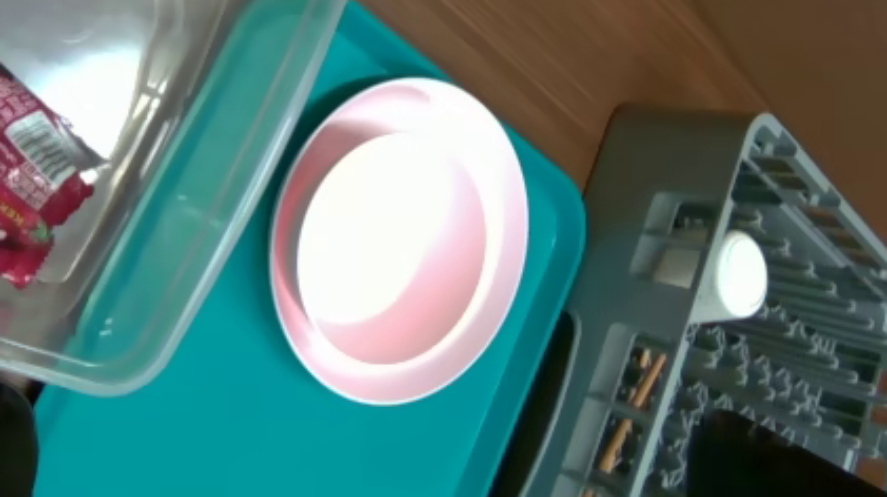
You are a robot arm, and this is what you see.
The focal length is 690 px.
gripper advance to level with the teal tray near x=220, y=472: 186 mm
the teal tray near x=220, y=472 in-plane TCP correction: left: 76 mm; down: 216 mm
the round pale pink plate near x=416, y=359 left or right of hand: right
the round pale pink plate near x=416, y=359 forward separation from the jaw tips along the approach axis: 250 mm
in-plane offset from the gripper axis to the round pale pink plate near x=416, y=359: right: 30 mm; down: 194 mm
